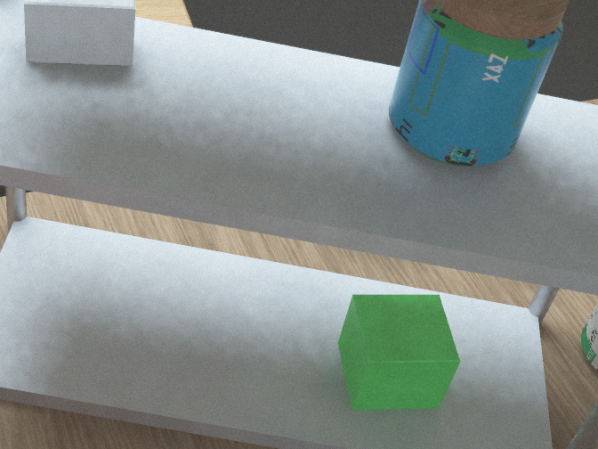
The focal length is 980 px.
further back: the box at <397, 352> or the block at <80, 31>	The box.
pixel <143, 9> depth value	1810 mm.
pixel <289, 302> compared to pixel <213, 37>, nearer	Pixel <213, 37>.
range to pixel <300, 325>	733 mm.
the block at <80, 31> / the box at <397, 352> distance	291 mm.
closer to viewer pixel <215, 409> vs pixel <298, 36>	Pixel <215, 409>.
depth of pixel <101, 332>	698 mm.
